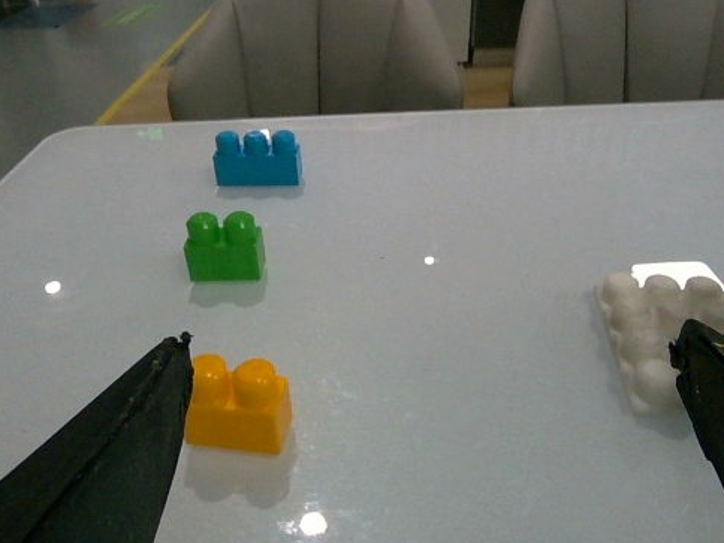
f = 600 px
gripper move toward the orange-yellow two-stud plastic brick near (238, 410): Left 8.5cm, down 22.3cm, forward 17.4cm.
